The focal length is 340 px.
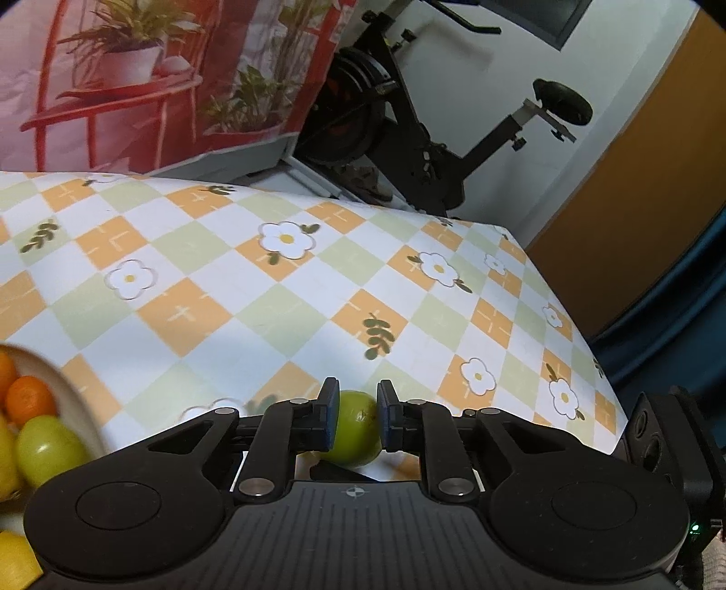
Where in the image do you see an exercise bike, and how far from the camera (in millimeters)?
(409,136), 1043 millimeters

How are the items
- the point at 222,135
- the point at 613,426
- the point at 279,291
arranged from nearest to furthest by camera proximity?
the point at 279,291 → the point at 613,426 → the point at 222,135

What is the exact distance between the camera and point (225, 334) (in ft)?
0.755

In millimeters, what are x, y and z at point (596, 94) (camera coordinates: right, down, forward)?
(896, -792, 828)

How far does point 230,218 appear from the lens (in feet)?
1.012

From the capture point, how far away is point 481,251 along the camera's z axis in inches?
17.90

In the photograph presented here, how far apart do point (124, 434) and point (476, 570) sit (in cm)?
20.0

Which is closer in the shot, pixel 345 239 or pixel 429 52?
pixel 345 239

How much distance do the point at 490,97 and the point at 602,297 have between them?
0.861m

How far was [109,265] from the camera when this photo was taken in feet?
0.723

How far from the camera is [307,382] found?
0.762 feet

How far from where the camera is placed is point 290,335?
252 mm

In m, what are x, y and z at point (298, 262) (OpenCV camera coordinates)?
(-0.052, -0.041, 0.304)

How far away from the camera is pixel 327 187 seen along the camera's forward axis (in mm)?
1244

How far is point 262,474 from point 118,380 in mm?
172

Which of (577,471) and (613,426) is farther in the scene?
(613,426)

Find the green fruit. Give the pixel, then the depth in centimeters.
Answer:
[356, 431], 14.8 centimeters

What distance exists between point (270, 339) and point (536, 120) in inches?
51.64

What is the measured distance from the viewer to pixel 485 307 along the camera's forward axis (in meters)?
0.370
